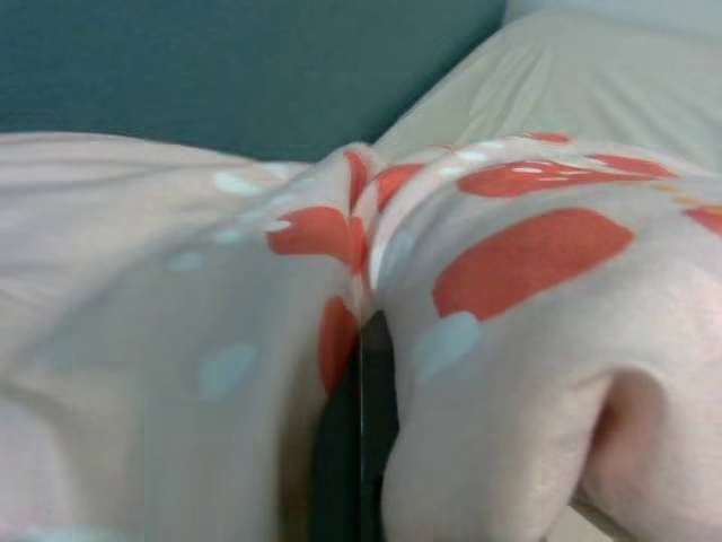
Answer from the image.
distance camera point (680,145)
The depth is 55.2 cm.

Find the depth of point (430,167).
It's 12.2 cm away.

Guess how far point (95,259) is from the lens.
About 11.5 cm.

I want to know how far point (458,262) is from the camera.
I'd estimate 7.6 cm.

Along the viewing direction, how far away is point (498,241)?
The depth is 7.3 cm.

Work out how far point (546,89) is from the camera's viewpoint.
Somewhere near 63.0 cm.

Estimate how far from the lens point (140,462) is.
Approximately 7.6 cm.

